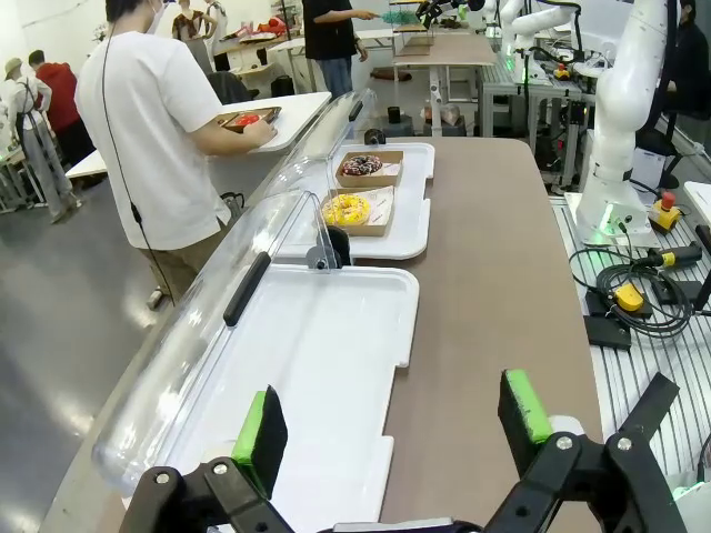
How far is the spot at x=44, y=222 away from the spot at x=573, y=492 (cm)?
453.7 cm
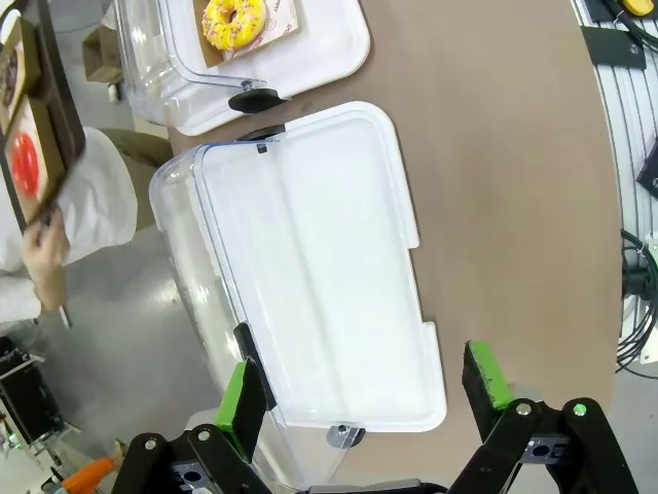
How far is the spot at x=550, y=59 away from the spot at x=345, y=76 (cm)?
24.6 cm
